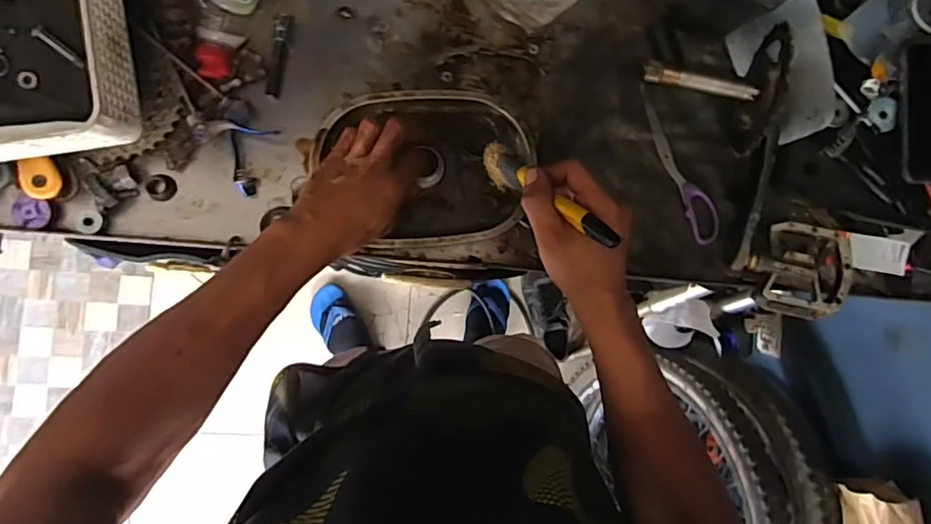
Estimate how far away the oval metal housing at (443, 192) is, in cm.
57.4
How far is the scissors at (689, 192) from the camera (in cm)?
63.5
